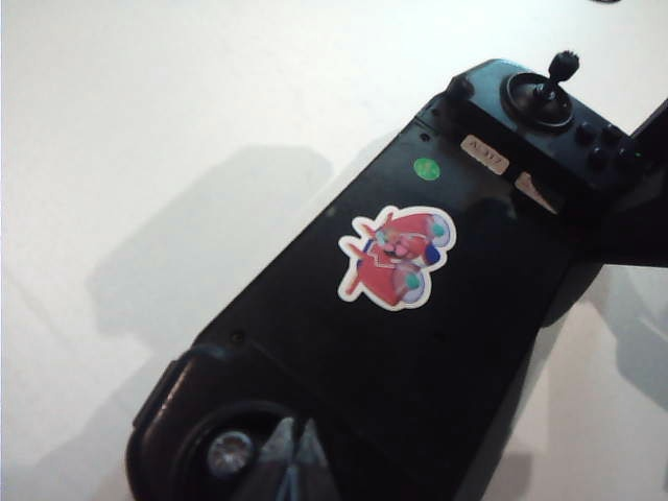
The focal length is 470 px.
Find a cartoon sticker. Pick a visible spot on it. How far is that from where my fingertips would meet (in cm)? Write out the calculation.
Where the fingertips would meet: at (296, 442), depth ≈ 9.5 cm
Cartoon sticker: at (402, 245), depth ≈ 15.6 cm
Forward = object depth - fingertip depth = 15.6 - 9.5 = 6.1 cm
Right of the fingertips ≈ 2.9 cm
Down from the fingertips ≈ -4.0 cm
Straight-line distance = sqrt(forward^2 + right^2 + down^2) = sqrt(6.1^2 + 2.9^2 + (-4.0)^2) = 7.8 cm
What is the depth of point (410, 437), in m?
0.13
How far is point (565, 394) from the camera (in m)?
0.19
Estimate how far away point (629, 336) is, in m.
0.21
